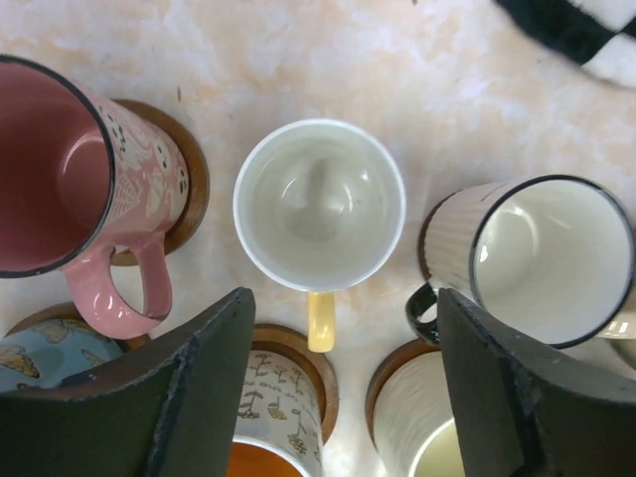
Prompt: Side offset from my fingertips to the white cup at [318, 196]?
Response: 1.9 cm to the left

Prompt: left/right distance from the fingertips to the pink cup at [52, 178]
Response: 18.2 cm to the left

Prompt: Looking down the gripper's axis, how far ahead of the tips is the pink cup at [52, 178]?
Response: 11.7 cm

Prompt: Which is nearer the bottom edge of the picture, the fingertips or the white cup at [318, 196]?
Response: the fingertips

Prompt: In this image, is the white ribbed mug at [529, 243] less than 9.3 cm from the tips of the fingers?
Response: no

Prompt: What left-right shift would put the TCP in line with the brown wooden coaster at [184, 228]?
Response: 10.8 cm to the left

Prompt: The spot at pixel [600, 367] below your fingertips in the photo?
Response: yes

